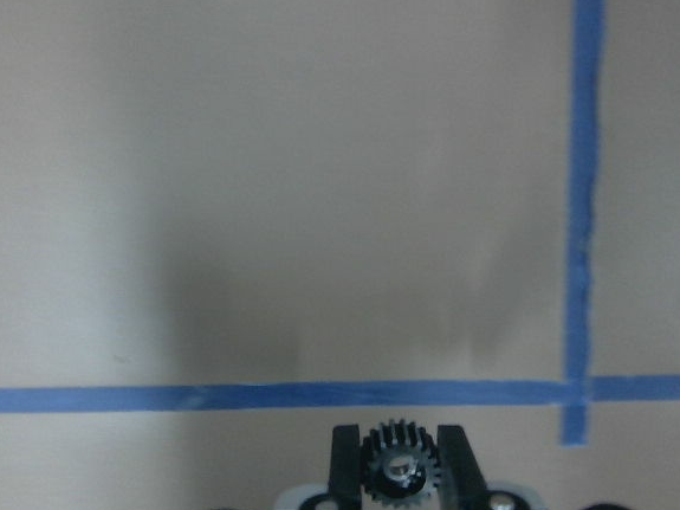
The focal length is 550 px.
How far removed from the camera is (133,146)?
0.197m

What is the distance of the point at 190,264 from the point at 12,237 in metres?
0.067

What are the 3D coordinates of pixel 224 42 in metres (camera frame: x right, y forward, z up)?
(-0.039, 0.189, 0.072)

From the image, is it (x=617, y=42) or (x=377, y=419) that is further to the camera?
(x=377, y=419)

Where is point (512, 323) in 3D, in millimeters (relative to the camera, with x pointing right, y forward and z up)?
(65, 204, -26)

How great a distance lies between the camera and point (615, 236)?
0.196m

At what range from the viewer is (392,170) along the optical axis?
19.5 centimetres

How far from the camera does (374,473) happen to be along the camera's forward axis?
136mm

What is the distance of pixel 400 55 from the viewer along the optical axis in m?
0.187

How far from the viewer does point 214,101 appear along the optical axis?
0.193 meters

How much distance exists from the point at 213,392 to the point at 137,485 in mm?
53

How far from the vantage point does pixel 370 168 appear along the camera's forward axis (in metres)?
0.195

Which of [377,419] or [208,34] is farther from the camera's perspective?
[377,419]

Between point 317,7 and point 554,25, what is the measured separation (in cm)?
8.0

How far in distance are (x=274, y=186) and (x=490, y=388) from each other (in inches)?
4.42

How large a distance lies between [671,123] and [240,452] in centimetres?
20.1

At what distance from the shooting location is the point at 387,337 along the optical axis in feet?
0.681

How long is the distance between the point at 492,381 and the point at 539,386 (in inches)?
0.72

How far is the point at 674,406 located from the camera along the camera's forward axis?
20.8cm

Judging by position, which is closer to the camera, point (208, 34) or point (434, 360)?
point (208, 34)

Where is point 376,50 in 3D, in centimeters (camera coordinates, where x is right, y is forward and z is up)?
(1.2, 18.7, 7.0)
